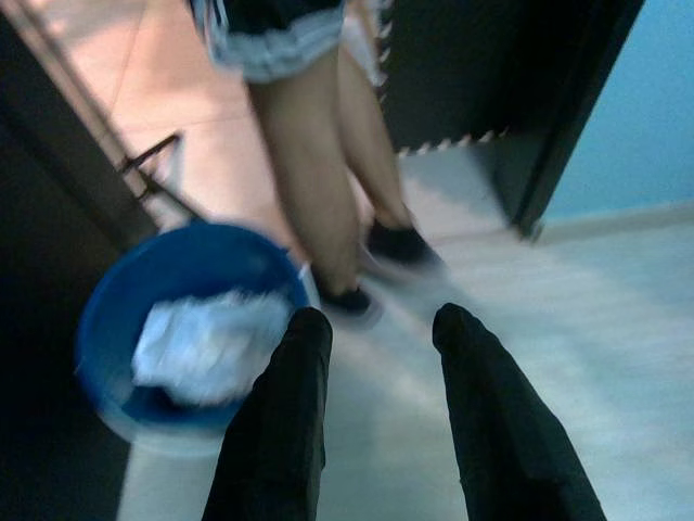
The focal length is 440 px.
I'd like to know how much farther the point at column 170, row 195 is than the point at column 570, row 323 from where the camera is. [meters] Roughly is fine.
0.16 metres
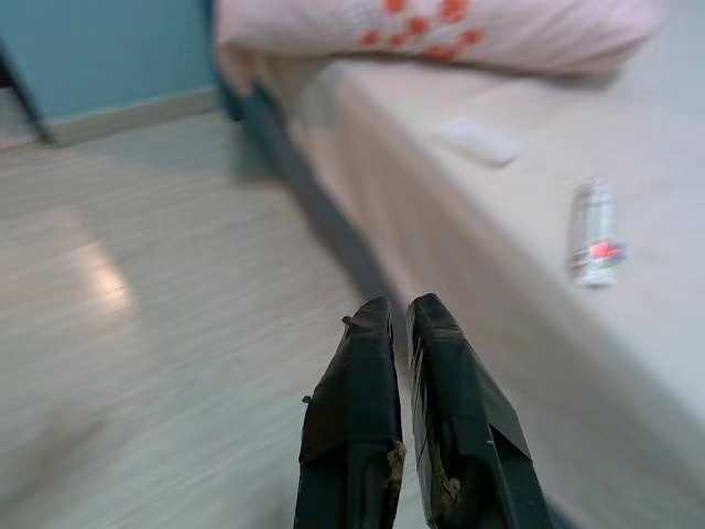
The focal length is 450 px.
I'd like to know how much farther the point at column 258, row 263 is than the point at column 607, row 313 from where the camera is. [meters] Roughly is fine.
0.53 metres
